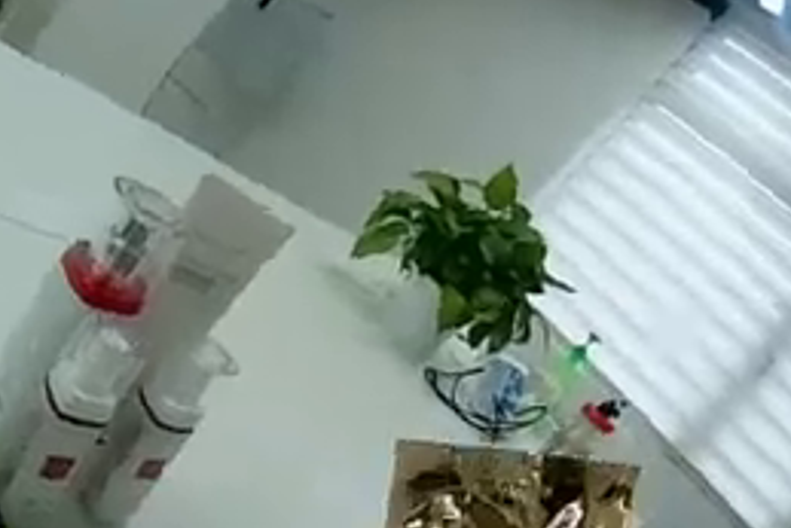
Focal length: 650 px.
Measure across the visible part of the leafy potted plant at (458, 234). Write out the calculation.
Physical size ~ 32.5 cm
Endpoints: (410, 190), (534, 305)
Size in pixels = sqrt((534 - 410)**2 + (305 - 190)**2) = 169 px
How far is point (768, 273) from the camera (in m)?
2.326
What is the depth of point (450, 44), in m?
2.918
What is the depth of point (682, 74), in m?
2.538
